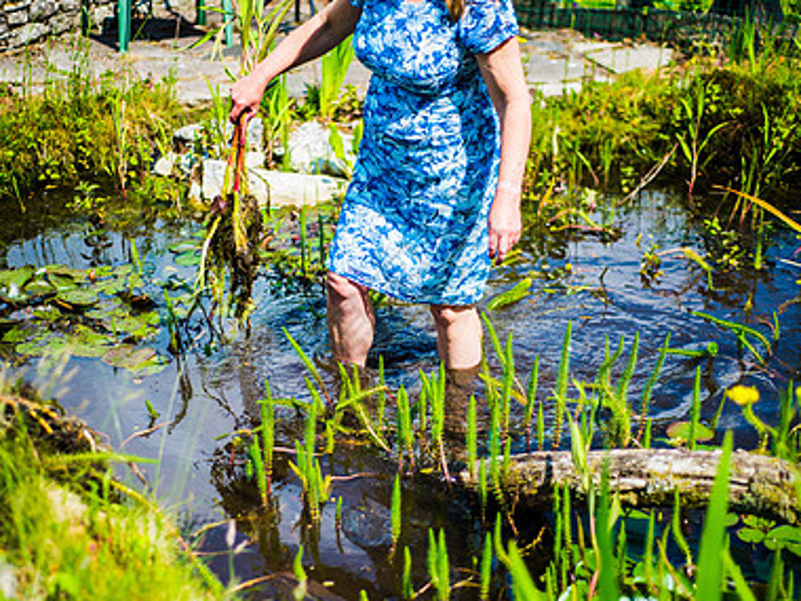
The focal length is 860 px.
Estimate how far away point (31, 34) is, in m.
7.785
